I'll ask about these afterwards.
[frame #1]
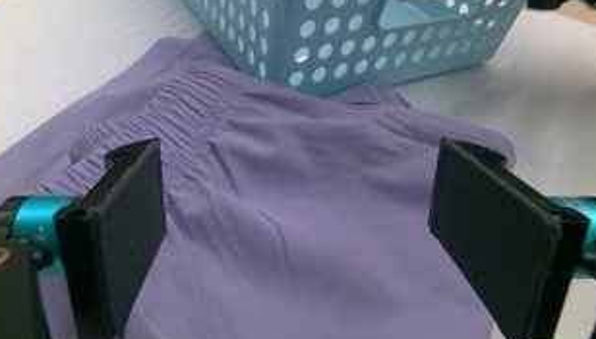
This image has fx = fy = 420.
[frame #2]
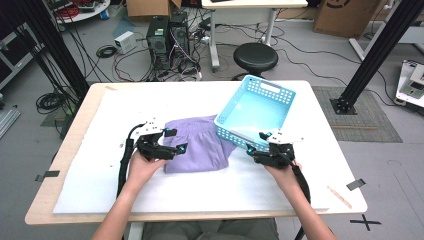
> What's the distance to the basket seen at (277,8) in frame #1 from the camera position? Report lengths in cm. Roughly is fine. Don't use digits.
Twenty-one centimetres.
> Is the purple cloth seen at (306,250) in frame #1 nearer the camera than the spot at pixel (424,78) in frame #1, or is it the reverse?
The purple cloth seen at (306,250) in frame #1.
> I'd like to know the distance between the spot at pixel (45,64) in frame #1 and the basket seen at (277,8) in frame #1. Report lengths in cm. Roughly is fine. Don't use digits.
Sixteen centimetres.
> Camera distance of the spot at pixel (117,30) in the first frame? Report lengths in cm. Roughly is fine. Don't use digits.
Thirty centimetres.
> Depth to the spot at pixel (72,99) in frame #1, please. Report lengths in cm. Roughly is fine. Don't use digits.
Twenty-four centimetres.
